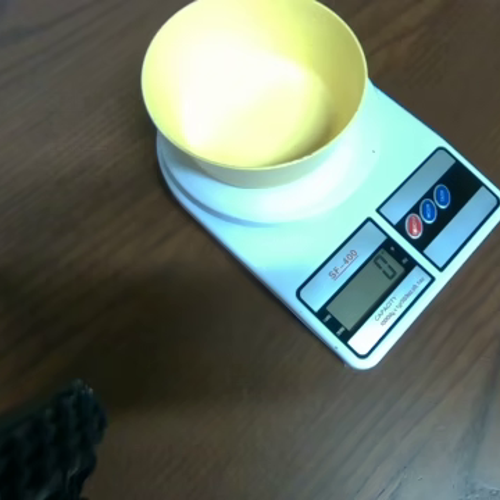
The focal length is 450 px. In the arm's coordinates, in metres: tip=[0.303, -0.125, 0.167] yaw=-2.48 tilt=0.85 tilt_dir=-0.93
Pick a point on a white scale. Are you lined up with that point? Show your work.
White scale: pixel (354, 238)
Going straight down, the gripper lands at: (304, 426)
Error right in the picture: about 0.029 m
Error up in the picture: about 0.107 m
Picture right, in the arm's axes = (cos(yaw), sin(yaw)) = (cos(-2.48), sin(-2.48)) = (-0.789, -0.614)
Picture up, in the arm's axes = (-sin(yaw), cos(yaw)) = (0.614, -0.789)
Move = error right * picture right + error up * picture up = 0.029 * (-0.789, -0.614) + 0.107 * (0.614, -0.789) = (0.043, -0.102) m
Goal = tip + move = (0.303, -0.125) + (0.043, -0.102) = (0.346, -0.227) m
Length of the move = sqrt(0.043^2 + (-0.102)^2) = 0.111 m
Lined up (within 0.02 m)? 0.111 >= 0.02, so no
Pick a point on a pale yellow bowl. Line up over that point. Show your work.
Pale yellow bowl: pixel (254, 70)
Going straight down, the gripper lands at: (304, 426)
Error right in the picture: about -0.036 m
Error up in the picture: about 0.211 m
Picture right, in the arm's axes = (cos(yaw), sin(yaw)) = (cos(-2.48), sin(-2.48)) = (-0.789, -0.614)
Picture up, in the arm's axes = (-sin(yaw), cos(yaw)) = (0.614, -0.789)
Move = error right * picture right + error up * picture up = -0.036 * (-0.789, -0.614) + 0.211 * (0.614, -0.789) = (0.158, -0.144) m
Goal = tip + move = (0.303, -0.125) + (0.158, -0.144) = (0.461, -0.269) m
Length of the move = sqrt(0.158^2 + (-0.144)^2) = 0.214 m
Already lined up (within 0.02 m)? 0.214 >= 0.02, so no
